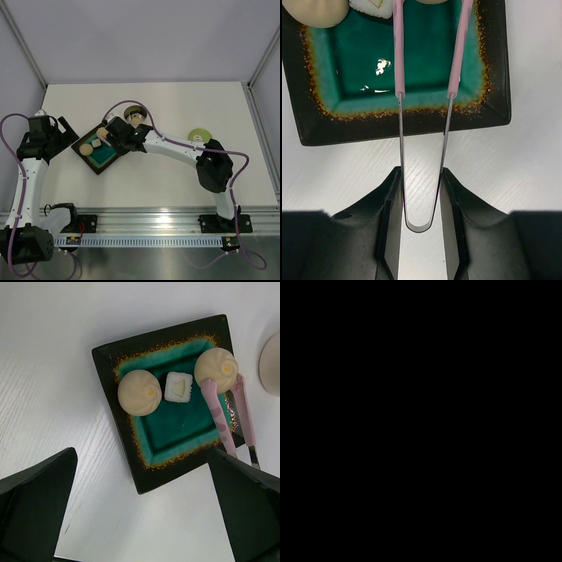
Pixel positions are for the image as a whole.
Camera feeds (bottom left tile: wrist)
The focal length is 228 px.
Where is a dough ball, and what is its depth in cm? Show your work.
Pixel: (216, 369)
Edges: (196, 361), (236, 377)
Size in pixels = √((236 − 196)² + (377 − 361)²) = 43 px
True size ≈ 5.5 cm
Distance from the camera = focal length × true size / size in pixels = 228 × 5.5 / 43 = 29.2 cm
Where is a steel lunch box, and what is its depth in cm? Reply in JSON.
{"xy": [277, 363], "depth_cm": 36.0}
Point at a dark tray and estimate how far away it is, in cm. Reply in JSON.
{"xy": [111, 358], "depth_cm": 27.9}
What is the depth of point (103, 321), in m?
0.287
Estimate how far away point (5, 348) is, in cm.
25.4
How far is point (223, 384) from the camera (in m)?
0.296
